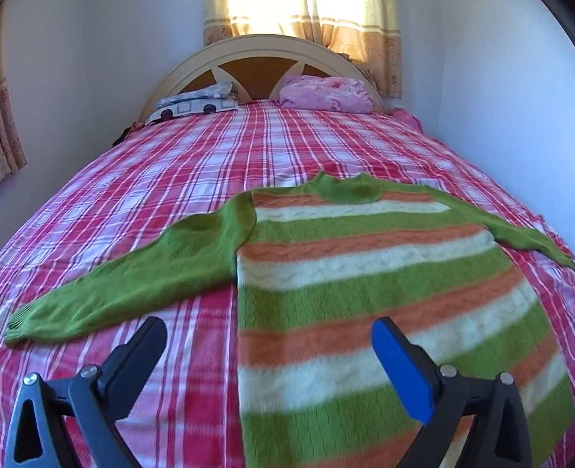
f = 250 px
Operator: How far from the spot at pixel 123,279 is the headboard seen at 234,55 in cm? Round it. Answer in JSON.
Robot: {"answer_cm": 175}
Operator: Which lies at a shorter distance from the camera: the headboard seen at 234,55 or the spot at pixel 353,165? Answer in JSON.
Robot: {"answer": "spot at pixel 353,165"}
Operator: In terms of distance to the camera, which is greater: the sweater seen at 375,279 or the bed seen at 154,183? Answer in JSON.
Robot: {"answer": "bed"}
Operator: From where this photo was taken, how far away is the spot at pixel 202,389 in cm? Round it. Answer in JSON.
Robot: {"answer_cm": 17}
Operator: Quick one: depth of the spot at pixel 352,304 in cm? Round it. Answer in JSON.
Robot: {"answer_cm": 23}
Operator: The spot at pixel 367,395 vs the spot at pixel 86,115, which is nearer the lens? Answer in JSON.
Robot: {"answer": "spot at pixel 367,395"}
